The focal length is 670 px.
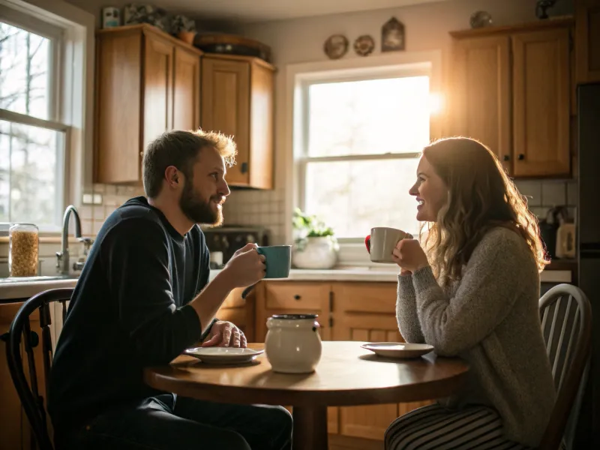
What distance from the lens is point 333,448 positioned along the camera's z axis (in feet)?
11.9

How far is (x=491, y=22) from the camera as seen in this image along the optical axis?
4.17m

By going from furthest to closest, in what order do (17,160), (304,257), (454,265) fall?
1. (304,257)
2. (17,160)
3. (454,265)

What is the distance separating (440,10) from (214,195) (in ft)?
9.88

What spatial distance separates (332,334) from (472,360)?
7.07ft

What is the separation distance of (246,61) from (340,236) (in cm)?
134

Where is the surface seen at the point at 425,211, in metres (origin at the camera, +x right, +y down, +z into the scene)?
(0.34, -0.04, 1.79)

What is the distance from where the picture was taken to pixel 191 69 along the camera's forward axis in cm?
430

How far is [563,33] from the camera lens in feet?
12.5

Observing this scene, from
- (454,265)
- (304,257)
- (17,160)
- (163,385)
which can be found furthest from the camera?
(304,257)

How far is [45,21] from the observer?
3709 mm

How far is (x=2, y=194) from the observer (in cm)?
342

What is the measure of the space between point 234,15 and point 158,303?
3.59 metres

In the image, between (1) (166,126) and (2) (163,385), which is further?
(1) (166,126)

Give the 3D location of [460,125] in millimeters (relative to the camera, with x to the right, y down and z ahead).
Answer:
(959, -595, 4004)

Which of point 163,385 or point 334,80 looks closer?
point 163,385

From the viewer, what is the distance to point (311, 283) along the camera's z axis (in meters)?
3.76

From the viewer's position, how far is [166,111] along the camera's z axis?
403 cm

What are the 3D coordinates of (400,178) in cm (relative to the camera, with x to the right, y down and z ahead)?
(68, -31, 452)

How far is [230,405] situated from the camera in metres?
1.78

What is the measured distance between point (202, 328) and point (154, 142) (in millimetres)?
643

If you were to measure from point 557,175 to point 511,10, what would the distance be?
1.12 m
